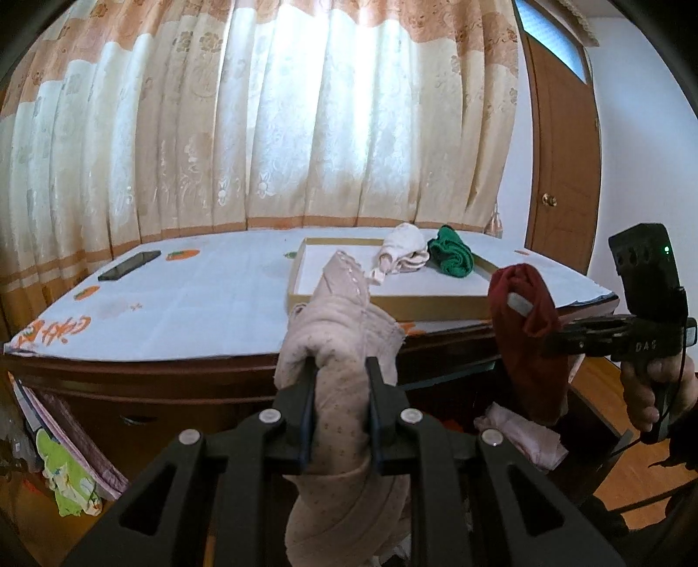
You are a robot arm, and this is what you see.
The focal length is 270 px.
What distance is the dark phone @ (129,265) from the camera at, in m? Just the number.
0.408
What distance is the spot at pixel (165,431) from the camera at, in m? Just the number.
0.255
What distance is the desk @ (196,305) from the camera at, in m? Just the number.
0.276
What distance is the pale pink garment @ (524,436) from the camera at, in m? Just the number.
0.240
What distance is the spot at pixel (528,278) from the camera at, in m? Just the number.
0.152
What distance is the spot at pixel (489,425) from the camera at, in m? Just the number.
0.276
